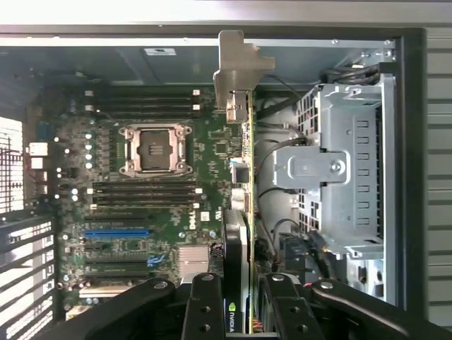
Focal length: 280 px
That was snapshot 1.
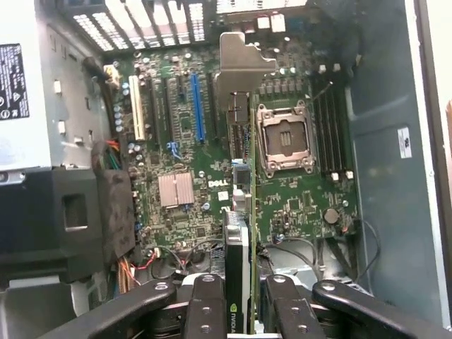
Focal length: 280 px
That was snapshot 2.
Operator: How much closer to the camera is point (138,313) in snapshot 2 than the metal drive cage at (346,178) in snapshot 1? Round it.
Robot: 24 centimeters
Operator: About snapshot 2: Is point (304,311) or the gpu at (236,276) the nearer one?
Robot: point (304,311)
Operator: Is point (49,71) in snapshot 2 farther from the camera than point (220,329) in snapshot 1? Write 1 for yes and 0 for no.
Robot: 1
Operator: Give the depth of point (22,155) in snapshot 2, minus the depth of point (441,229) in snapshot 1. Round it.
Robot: -17 centimeters
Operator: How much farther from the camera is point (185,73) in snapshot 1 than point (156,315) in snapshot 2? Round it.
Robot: 26 centimeters
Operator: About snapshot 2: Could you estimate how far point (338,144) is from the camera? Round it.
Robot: around 39 centimeters
